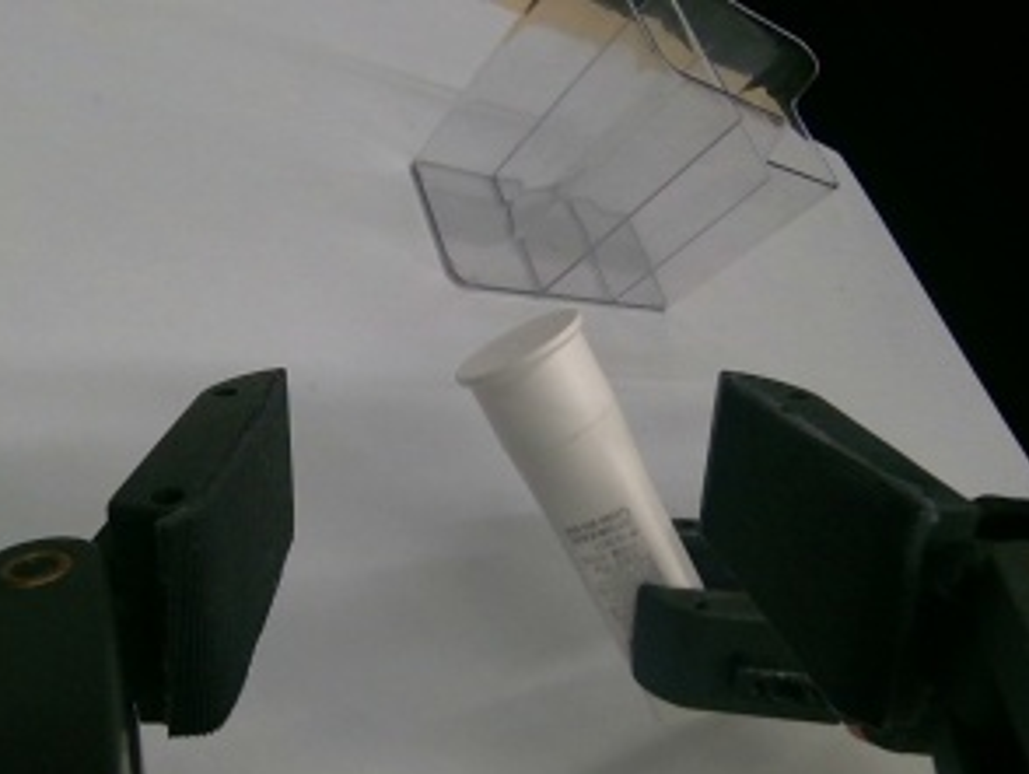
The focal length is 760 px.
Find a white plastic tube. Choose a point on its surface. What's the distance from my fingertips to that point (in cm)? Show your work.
Where the fingertips would meet: pixel (515, 434), depth ≈ 11.2 cm
White plastic tube: pixel (533, 376), depth ≈ 14.0 cm
Ahead = object depth − fingertip depth = 14.0 − 11.2 = 2.8 cm
Right of the fingertips ≈ 0.6 cm
Down from the fingertips ≈ -1.0 cm
Straight-line distance = √(ahead² + right² + down²) = √(2.8² + 0.6² + (-1.0)²) = 3.0 cm
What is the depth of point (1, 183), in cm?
19.1
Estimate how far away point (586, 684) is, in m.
0.219
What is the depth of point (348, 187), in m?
0.263
